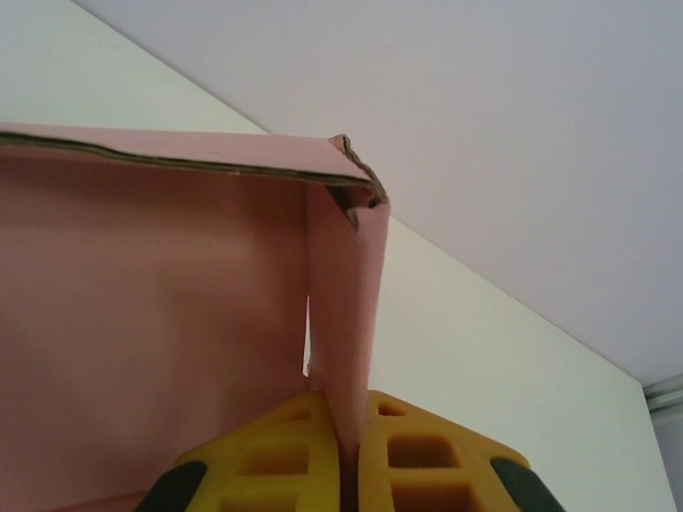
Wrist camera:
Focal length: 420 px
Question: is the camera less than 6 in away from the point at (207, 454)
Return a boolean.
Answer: True

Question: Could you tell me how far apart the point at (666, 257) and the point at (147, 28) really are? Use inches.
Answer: 24 in

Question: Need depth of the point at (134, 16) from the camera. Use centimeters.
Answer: 45 cm

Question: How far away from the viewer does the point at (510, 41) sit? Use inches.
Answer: 14 in

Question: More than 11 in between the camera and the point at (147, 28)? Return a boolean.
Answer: True

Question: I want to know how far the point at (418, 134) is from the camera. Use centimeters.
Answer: 44 cm

